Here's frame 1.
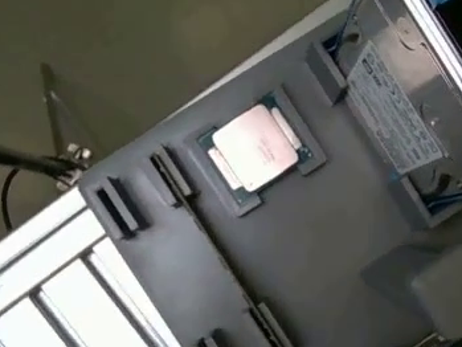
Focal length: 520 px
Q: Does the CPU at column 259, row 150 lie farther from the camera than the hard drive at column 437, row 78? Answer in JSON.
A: {"result": true}
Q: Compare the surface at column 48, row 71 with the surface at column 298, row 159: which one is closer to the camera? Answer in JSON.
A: {"result": "surface at column 298, row 159"}
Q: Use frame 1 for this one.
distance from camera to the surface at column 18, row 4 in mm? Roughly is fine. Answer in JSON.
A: {"result_mm": 1268}
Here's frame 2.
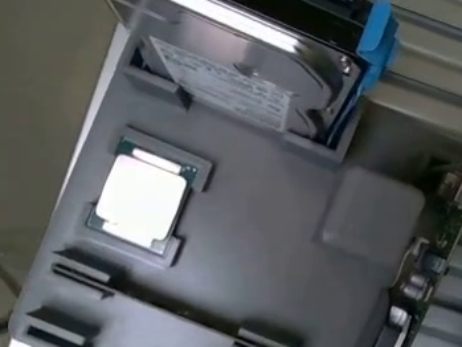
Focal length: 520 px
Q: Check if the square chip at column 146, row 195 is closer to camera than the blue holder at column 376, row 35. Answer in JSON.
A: {"result": false}
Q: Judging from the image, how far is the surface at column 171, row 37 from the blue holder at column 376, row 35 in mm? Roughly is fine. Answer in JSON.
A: {"result_mm": 87}
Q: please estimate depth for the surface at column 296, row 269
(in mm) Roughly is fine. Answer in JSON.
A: {"result_mm": 302}
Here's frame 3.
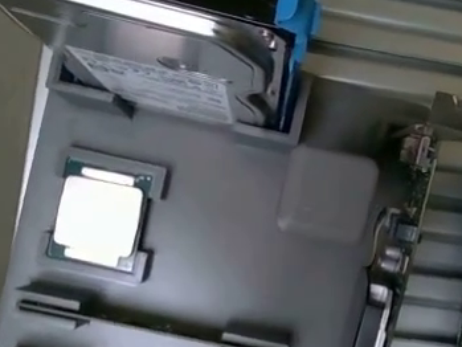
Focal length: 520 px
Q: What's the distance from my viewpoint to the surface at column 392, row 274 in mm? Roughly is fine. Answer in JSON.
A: {"result_mm": 218}
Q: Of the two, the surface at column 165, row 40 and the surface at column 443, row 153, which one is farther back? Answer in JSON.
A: {"result": "surface at column 443, row 153"}
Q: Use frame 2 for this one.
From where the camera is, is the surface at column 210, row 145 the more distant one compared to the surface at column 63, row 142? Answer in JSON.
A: {"result": false}
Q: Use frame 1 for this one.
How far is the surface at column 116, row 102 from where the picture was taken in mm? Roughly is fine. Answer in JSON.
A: {"result_mm": 1221}
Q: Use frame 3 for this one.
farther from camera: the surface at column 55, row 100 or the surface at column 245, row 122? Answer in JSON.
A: {"result": "surface at column 55, row 100"}
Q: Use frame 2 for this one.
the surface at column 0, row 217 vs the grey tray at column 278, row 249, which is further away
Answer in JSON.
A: {"result": "surface at column 0, row 217"}
